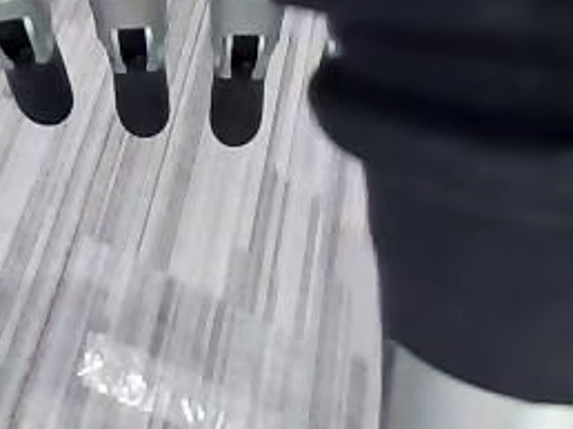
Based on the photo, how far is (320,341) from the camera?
0.806 metres

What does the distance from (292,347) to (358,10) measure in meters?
0.697

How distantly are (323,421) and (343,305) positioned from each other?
15.3 centimetres

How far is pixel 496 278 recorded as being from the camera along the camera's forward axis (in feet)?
0.400

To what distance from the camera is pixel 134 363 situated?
2.079 feet

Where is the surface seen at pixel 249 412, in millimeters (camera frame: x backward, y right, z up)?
(-704, -40, -211)

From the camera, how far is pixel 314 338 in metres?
0.801

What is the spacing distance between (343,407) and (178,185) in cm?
32.6

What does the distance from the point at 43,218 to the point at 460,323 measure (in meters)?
0.563

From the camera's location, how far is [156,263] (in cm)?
69.1

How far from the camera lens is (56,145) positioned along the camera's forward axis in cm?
66.4

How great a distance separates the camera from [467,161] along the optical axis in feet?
0.354

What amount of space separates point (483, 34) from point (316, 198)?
795 millimetres

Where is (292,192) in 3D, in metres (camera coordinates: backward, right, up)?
(-0.863, 0.005, 0.028)

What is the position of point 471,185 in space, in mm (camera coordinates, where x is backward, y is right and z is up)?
(-110, 28, 4)

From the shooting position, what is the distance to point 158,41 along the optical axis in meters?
0.186

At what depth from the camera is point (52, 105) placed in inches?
8.36
